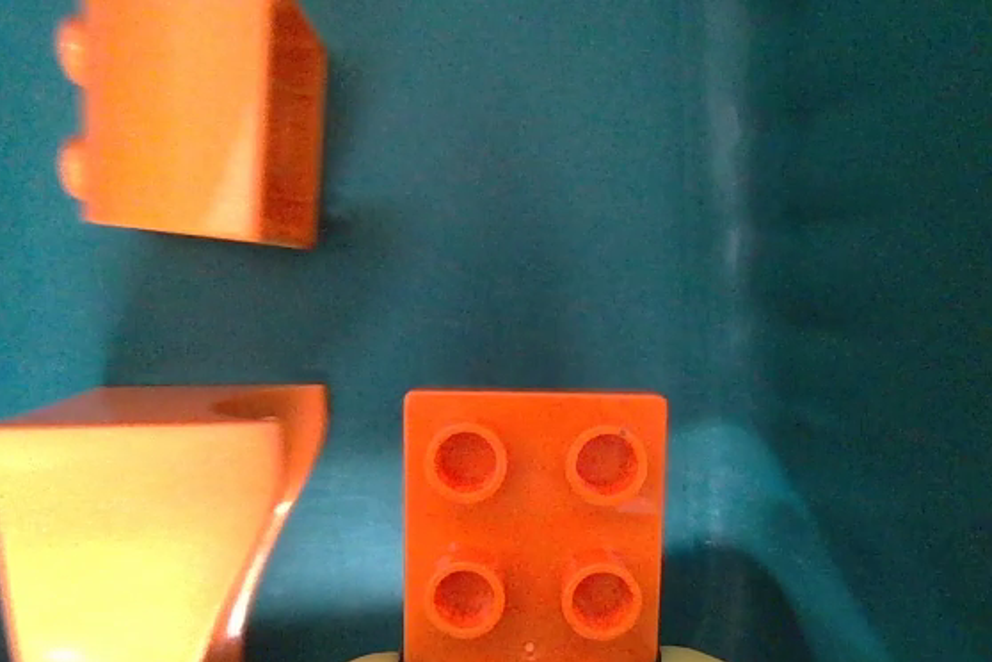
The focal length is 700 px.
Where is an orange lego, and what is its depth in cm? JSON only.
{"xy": [201, 93], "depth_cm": 8.3}
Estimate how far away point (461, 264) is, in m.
0.117
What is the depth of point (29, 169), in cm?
10.9
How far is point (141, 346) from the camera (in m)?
0.116
